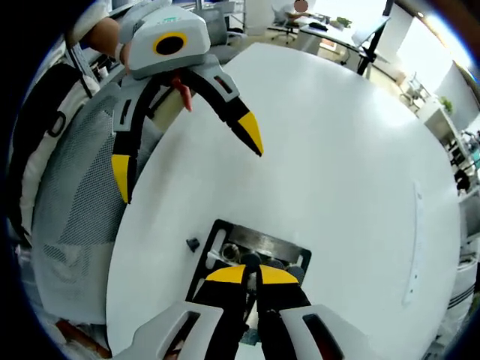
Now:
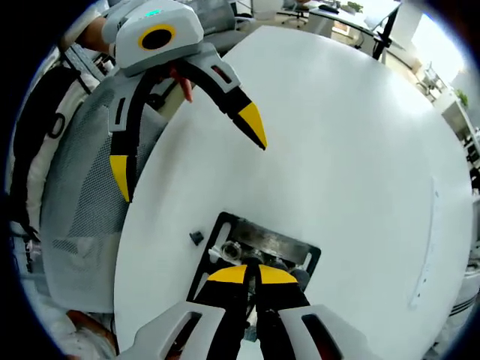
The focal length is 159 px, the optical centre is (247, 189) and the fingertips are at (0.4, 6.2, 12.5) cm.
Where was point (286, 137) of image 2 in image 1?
[279, 146]
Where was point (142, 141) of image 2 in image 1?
[142, 145]
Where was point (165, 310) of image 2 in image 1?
[163, 310]
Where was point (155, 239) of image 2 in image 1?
[151, 245]
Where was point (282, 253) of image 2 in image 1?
[276, 254]
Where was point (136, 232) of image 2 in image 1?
[132, 236]
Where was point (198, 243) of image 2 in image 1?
[194, 249]
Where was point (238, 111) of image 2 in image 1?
[237, 119]
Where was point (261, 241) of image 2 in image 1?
[257, 243]
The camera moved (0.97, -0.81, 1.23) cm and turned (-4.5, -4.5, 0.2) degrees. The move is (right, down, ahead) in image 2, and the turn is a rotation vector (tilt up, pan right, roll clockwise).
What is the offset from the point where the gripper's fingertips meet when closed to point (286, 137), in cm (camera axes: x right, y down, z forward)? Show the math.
Same point in image 1: (279, 146)
Lens distortion: small
With the camera's turn undone = (279, 146) rotated by (4.5, 4.5, -0.2) degrees = (293, 131)
Shift in x = 293 − 286 = 7 px, too small to triangulate
Estimated depth ≈ 22.4 cm
Right of the camera ≈ 5.9 cm
Down from the camera ≈ -7.8 cm
Offset = (right, down, depth) − fingertips = (5.9, -7.8, 22.4) − (0.4, 6.2, 12.5) = (5.5, -14.0, 9.9) cm
Would the fingertips close on that exact spot? no
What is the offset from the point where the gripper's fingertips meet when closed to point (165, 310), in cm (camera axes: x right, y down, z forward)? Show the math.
Same point in image 1: (163, 310)
Lens distortion: too large to triangulate
Estimated depth ≈ 17.6 cm
Right of the camera ≈ -13.1 cm
Down from the camera ≈ 19.3 cm
Offset = (right, down, depth) − fingertips = (-13.1, 19.3, 17.6) − (0.4, 6.2, 12.5) = (-13.5, 13.1, 5.1) cm
Would the fingertips close on that exact spot? no
